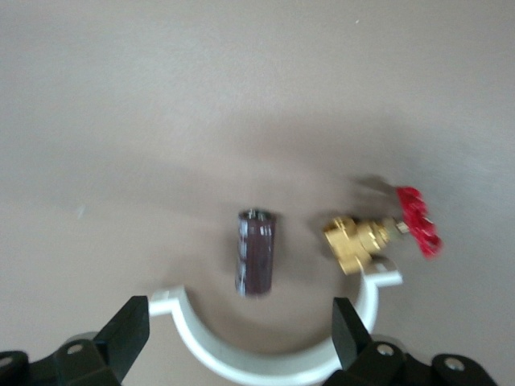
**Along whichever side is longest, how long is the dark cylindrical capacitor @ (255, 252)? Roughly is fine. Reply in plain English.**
Approximately 7 cm.

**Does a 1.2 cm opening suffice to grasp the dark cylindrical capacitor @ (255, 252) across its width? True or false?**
False.

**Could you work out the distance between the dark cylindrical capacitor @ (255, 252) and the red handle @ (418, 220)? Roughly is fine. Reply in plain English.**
11 cm

